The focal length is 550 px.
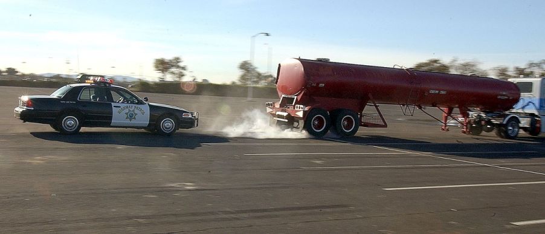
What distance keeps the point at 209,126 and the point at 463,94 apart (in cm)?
1045

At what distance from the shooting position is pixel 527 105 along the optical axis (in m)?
24.4

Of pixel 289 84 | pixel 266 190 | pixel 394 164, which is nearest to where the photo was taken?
pixel 266 190

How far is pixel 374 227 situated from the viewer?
7016 mm

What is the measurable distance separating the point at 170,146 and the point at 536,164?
9.83 meters

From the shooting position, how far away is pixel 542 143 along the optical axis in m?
22.2

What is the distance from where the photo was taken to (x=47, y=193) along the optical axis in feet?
26.8

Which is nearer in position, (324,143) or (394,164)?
(394,164)

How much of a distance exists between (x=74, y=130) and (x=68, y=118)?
1.26 feet

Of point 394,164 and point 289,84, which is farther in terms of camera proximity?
point 289,84

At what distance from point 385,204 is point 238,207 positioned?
2306 mm

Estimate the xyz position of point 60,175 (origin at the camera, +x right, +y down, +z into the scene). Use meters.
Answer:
(-3.68, 1.02, 9.62)

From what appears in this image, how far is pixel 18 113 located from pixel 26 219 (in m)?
9.86

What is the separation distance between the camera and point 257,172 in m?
11.1

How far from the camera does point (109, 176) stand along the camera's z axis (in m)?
9.73

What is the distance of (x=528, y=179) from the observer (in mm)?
11977

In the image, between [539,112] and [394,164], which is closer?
[394,164]

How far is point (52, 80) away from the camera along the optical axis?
208 feet

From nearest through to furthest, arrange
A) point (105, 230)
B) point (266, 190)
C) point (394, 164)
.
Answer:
point (105, 230), point (266, 190), point (394, 164)

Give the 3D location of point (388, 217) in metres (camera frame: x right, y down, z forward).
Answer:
(1.59, 1.38, 7.60)

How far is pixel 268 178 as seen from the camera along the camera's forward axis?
34.2 ft

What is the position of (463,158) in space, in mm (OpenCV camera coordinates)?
(5394, 1159, 15633)

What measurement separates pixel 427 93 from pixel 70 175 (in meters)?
15.7
